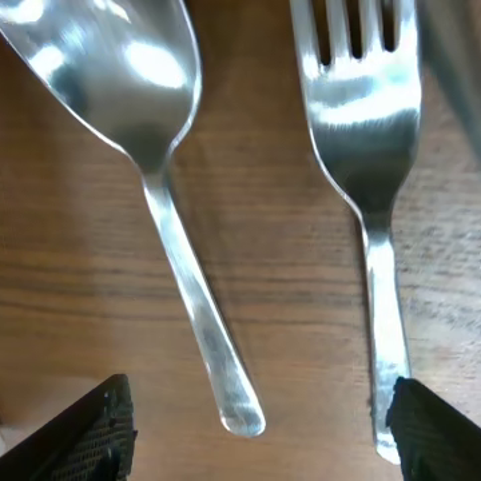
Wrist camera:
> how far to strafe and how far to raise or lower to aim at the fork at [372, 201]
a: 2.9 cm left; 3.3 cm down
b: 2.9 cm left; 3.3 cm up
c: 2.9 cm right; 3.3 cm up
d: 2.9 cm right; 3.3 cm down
c
